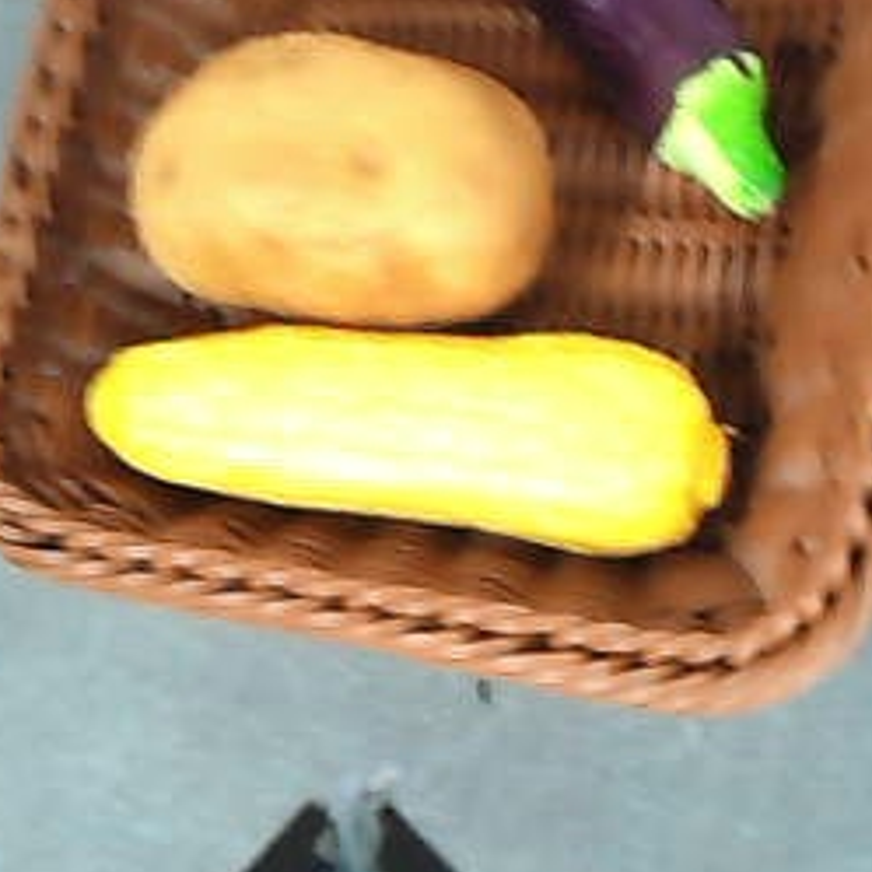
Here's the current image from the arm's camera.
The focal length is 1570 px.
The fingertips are 21.5 cm off the tabletop.
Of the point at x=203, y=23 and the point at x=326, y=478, the point at x=203, y=23 is lower.
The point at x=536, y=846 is 0.0 cm above the tabletop.
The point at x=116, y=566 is 6.5 cm above the tabletop.
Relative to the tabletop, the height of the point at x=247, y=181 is 6.8 cm.
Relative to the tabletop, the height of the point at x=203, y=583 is 6.4 cm.
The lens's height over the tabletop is 34.6 cm.
